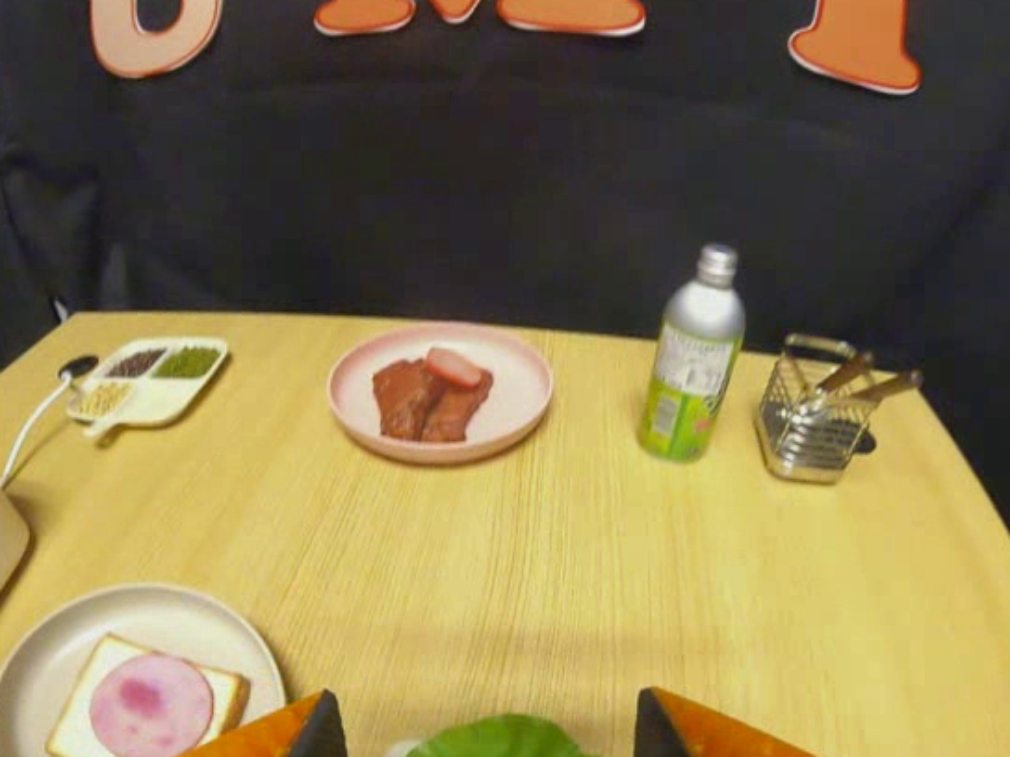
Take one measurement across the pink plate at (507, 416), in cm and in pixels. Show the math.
Real size ≈ 20.3 cm
Edge pixels: (329, 393), (552, 393)
Apparent size = 552 - 329 = 223 px
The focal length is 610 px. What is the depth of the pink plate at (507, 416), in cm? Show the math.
Depth = focal length × real size / apparent size = 610 × 20.3 / 223 = 55.5 cm
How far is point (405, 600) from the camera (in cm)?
37.5
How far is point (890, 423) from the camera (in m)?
0.536
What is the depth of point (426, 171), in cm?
62.5
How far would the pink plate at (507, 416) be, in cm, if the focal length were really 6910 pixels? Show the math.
Depth = focal length × real size / apparent size = 6910 × 20.3 / 223 = 629.0 cm
